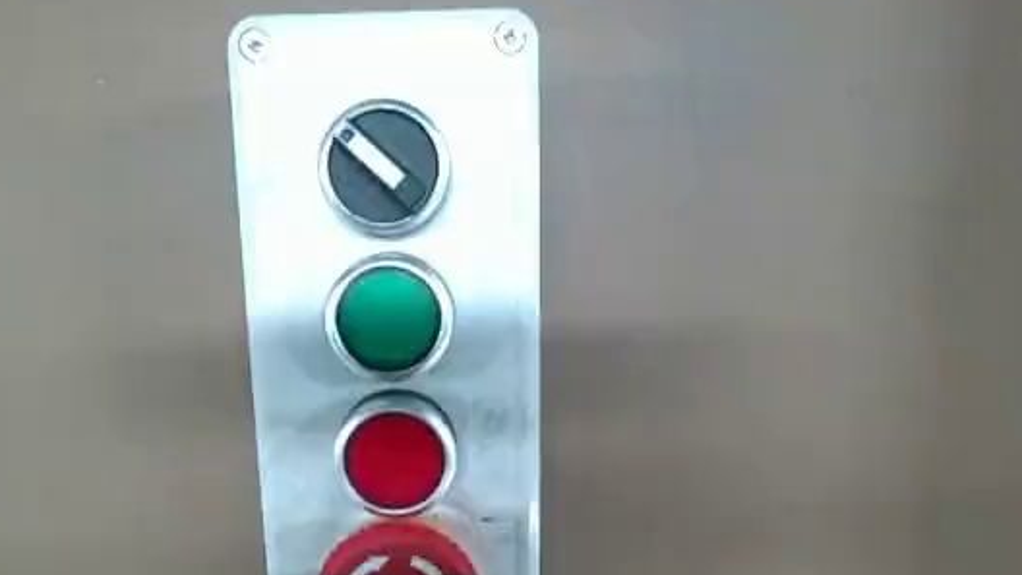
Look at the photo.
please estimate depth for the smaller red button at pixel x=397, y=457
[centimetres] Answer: 17.5
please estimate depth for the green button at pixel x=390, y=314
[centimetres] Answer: 17.2
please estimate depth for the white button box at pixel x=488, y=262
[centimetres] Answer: 17.7
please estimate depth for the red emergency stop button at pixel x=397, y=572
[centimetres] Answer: 16.6
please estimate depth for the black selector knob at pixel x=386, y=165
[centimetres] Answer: 16.4
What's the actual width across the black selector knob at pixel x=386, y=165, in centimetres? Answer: 2.6
